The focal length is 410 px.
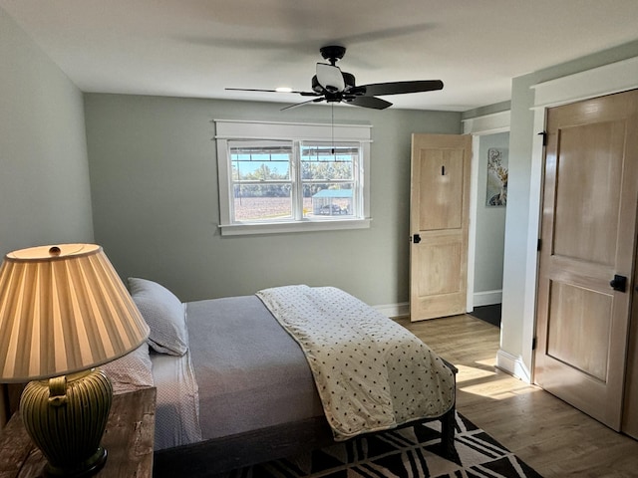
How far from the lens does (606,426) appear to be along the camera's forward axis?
2604 millimetres

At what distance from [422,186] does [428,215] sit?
0.33 meters

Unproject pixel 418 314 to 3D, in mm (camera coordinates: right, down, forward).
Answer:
(1114, 845, 4570)

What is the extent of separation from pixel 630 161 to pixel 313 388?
2.25 meters

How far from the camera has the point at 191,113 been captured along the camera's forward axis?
12.3 feet

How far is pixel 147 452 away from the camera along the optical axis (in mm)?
1340

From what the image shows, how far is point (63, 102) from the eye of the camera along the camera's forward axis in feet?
9.19

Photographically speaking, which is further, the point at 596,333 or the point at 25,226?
the point at 596,333

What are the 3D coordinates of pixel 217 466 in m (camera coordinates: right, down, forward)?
(-0.48, 1.07, 1.91)

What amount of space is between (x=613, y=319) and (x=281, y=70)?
107 inches

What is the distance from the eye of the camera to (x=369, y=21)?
2.01 metres

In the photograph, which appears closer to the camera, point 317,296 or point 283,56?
point 283,56

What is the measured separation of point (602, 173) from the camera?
8.37 ft

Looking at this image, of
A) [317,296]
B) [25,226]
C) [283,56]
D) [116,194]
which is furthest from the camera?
[116,194]

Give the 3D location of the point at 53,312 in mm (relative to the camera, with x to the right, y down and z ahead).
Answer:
(-702, 194, 1075)

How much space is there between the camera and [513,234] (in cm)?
327

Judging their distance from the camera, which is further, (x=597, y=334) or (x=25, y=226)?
(x=597, y=334)

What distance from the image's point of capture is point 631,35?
7.40ft

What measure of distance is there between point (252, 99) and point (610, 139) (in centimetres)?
286

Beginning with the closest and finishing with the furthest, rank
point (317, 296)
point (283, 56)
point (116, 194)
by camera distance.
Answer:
point (283, 56), point (317, 296), point (116, 194)

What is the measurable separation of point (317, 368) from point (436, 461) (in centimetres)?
92

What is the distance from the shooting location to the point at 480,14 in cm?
195

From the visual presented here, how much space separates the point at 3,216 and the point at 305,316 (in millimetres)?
1674
